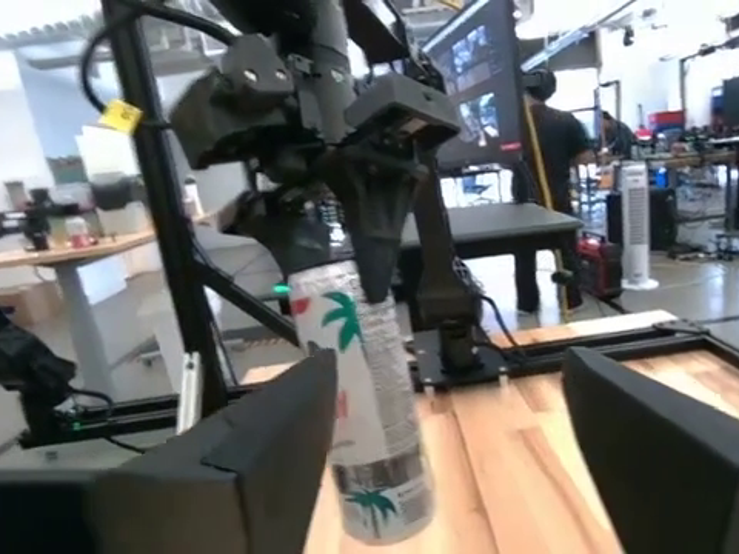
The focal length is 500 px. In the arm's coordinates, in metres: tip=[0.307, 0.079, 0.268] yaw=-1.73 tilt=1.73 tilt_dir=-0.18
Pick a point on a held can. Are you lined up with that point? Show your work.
Held can: at (368, 416)
Going straight down, the gripper lands: below the picture
Offset right in the picture ≈ -0.042 m
Offset up in the picture ≈ 0.144 m
Picture right, in the arm's axes = (cos(yaw), sin(yaw)) = (cos(-1.73), sin(-1.73)) = (-0.159, -0.987)
Picture up, in the arm's axes = (-sin(yaw), cos(yaw)) = (0.987, -0.159)
Move = offset right * picture right + offset up * picture up = -0.042 * (-0.159, -0.987) + 0.144 * (0.987, -0.159) = (0.149, 0.019) m
Target = tip + move = (0.307, 0.079) + (0.149, 0.019) = (0.456, 0.098) m
Length of the move = sqrt(0.149^2 + 0.019^2) = 0.150 m
Lined up (within 0.02 m)? 0.150 >= 0.02, so no
